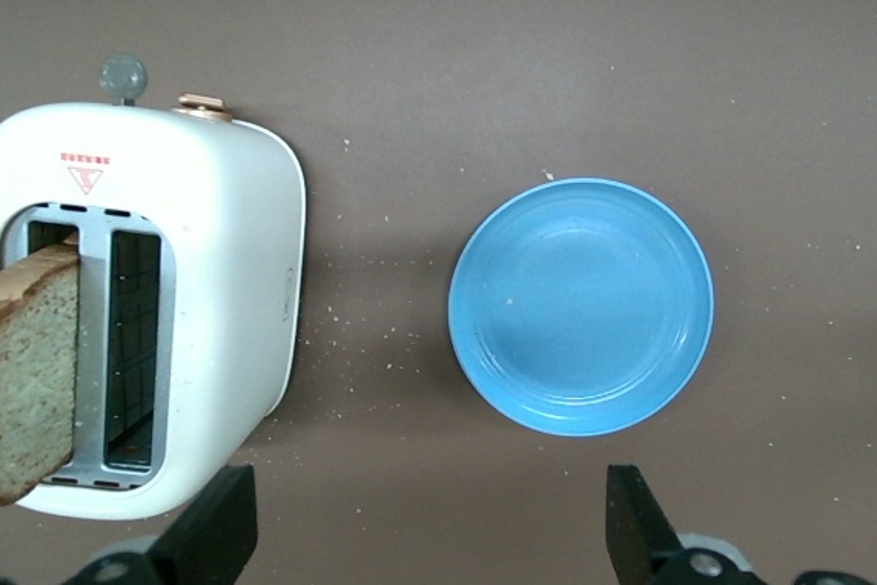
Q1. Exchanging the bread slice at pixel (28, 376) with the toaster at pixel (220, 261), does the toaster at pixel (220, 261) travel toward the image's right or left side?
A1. left

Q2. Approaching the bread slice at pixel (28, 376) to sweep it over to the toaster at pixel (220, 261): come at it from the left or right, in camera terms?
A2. left

